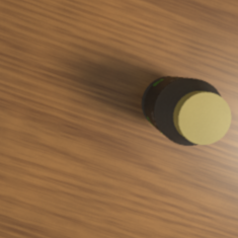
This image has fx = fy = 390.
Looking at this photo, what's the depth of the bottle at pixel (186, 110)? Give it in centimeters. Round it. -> approx. 22 cm
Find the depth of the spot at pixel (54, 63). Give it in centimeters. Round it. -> approx. 31 cm
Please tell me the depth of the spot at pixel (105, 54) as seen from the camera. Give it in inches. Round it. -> approx. 12 in
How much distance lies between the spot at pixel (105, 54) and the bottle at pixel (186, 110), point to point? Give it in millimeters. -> approx. 113 mm
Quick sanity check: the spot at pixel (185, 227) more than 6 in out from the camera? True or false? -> true
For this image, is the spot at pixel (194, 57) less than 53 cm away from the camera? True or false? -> true
